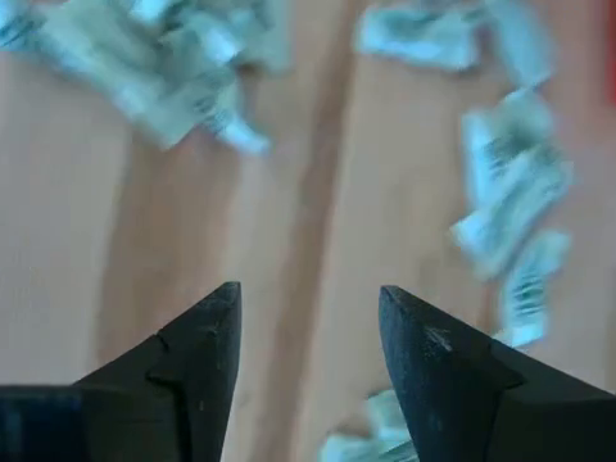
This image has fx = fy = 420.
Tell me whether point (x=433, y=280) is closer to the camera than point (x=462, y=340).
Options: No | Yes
No
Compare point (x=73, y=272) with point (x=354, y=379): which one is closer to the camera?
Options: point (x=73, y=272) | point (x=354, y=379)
point (x=73, y=272)
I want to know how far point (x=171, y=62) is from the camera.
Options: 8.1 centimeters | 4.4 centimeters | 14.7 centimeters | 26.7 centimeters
14.7 centimeters
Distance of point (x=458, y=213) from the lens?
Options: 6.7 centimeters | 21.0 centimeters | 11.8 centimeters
21.0 centimeters
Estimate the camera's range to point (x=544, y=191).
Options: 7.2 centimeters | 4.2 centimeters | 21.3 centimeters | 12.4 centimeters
21.3 centimeters
